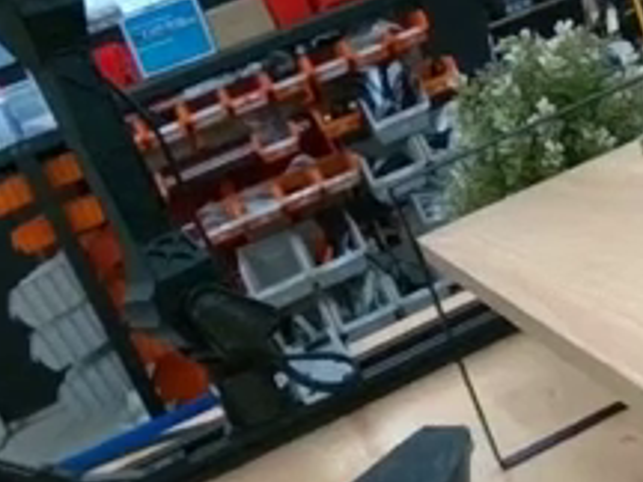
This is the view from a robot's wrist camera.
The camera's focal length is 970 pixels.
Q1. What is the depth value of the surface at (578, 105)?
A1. 63.2 centimeters

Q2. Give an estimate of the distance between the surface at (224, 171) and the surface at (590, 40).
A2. 183.9 centimeters

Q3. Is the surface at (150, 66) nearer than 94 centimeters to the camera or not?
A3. No

